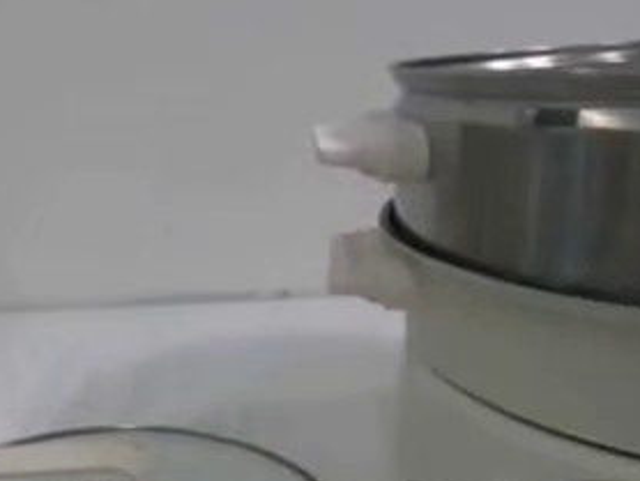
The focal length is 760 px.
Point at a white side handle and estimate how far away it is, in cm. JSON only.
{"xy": [376, 143], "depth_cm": 31.4}
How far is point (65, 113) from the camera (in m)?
0.67
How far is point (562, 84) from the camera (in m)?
0.24
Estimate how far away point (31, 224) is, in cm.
71.0
